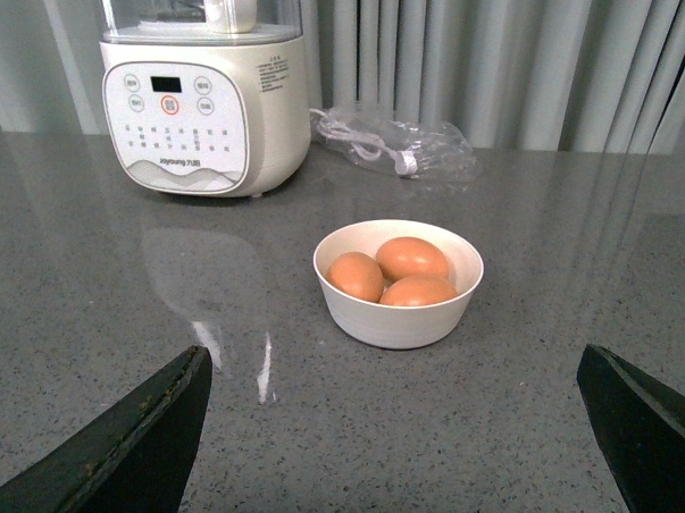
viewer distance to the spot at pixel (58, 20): 26.3 in
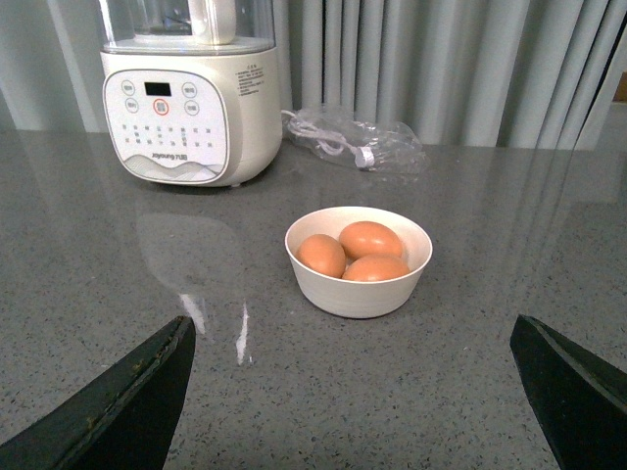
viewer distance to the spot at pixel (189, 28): 18.3 in
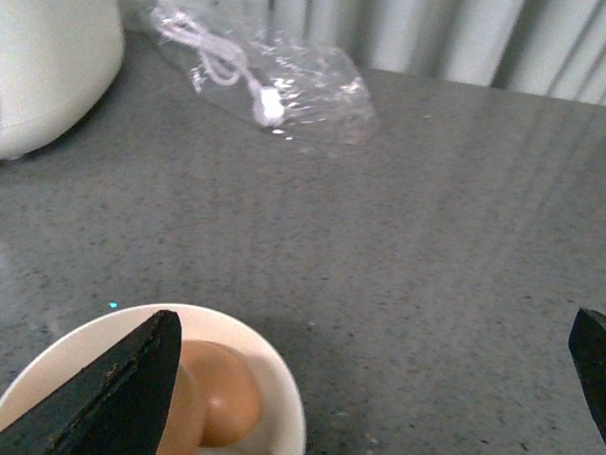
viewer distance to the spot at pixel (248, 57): 17.1 in
